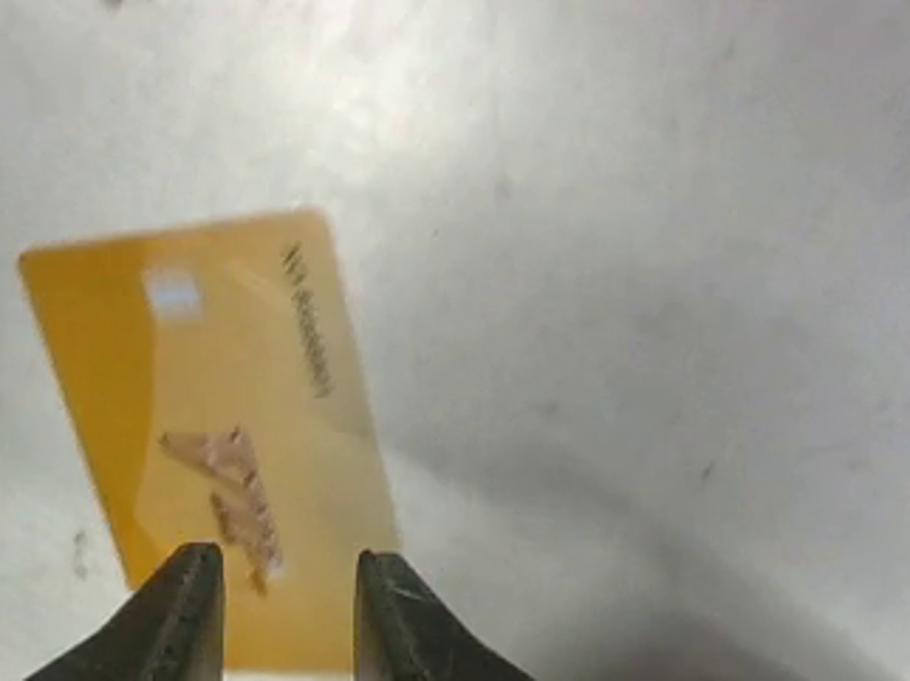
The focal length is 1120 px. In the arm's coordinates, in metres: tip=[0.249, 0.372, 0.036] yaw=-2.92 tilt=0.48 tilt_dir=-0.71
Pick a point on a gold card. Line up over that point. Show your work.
Gold card: at (204, 348)
Spot straight below the gripper: (353, 446)
Offset right in the picture ≈ -0.025 m
Offset up in the picture ≈ 0.014 m
Picture right, in the arm's axes = (cos(yaw), sin(yaw)) = (cos(-2.92), sin(-2.92)) = (-0.976, -0.220)
Picture up, in the arm's axes = (-sin(yaw), cos(yaw)) = (0.220, -0.976)
Move = offset right × picture right + offset up × picture up = -0.025 × (-0.976, -0.220) + 0.014 × (0.220, -0.976) = (0.027, -0.008) m
New position = tip + move = (0.249, 0.372) + (0.027, -0.008) = (0.276, 0.364) m
Length of the move = √(0.027² + (-0.008)²) = 0.028 m
Lined up before moving (within 0.02 m)? 0.028 ≥ 0.02, so no
